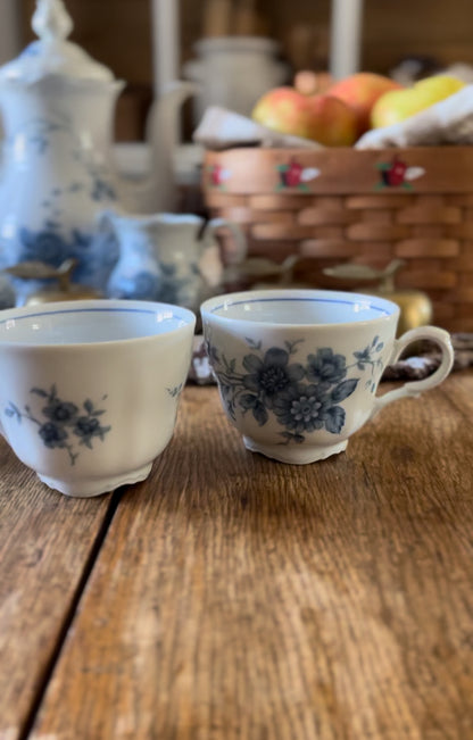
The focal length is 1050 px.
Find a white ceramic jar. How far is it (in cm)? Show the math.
Pixel: (234, 72)
Opposite edges: (189, 79), (279, 59)
Span in the image = √((279 − 189)² + (79 − 59)²) = 92 px
Actual span ≈ 8.8 cm
Depth = focal length × actual span ÷ span in the image = 1050 × 8.8 ÷ 92 = 100.4 cm
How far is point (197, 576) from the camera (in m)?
0.484
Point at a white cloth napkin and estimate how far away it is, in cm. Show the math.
Pixel: (241, 132)
Opposite edges: (198, 125), (323, 147)
Span in the image = √((323 − 198)² + (147 − 125)²) = 127 px
Actual span ≈ 9.5 cm
Depth = focal length × actual span ÷ span in the image = 1050 × 9.5 ÷ 127 = 78.5 cm
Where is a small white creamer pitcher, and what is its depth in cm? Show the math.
Pixel: (169, 257)
Opposite edges: (118, 258), (245, 256)
Span in the image = √((245 − 118)² + (258 − 256)²) = 127 px
Actual span ≈ 8.9 cm
Depth = focal length × actual span ÷ span in the image = 1050 × 8.9 ÷ 127 = 73.6 cm
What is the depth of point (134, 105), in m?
1.031
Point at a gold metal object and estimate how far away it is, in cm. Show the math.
Pixel: (388, 290)
Opposite edges: (326, 267), (431, 317)
Span in the image = √((431 − 326)² + (317 − 267)²) = 116 px
Actual span ≈ 8.0 cm
Depth = focal length × actual span ÷ span in the image = 1050 × 8.0 ÷ 116 = 72.4 cm
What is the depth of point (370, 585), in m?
0.479
